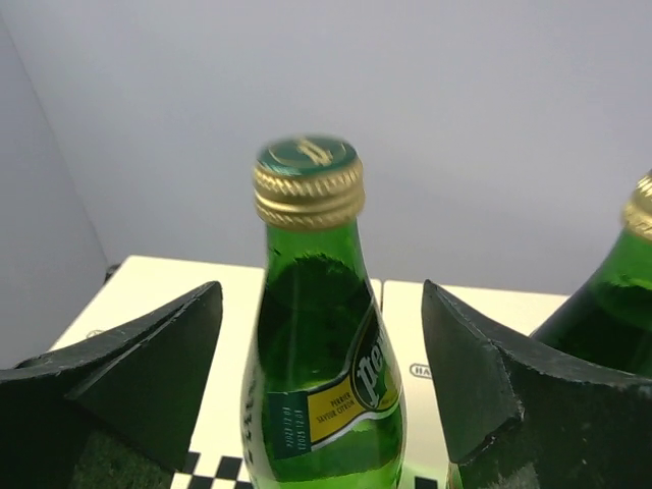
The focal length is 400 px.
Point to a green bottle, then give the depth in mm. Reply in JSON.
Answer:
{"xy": [315, 336], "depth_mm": 116}

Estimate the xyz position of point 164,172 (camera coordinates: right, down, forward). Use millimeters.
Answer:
(-265, -109, 625)

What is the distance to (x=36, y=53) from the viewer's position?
60.1 centimetres

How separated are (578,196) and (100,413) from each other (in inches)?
18.46

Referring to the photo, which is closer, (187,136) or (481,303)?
(481,303)

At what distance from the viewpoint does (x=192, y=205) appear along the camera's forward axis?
640 mm

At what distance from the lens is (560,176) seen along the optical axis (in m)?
0.419

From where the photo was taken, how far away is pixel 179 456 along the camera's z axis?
11.1cm

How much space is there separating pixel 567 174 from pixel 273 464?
0.413m

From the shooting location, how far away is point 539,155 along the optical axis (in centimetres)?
41.4

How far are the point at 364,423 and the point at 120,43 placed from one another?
23.73 inches

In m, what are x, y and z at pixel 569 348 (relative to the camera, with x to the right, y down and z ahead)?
(0.073, 0.033, 0.123)

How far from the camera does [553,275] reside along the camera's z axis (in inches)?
19.12

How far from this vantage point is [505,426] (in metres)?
0.074

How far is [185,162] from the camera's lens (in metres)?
0.594

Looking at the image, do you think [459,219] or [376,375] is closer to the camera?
[376,375]

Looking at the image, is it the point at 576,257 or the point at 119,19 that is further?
the point at 119,19

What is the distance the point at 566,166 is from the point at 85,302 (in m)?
0.897
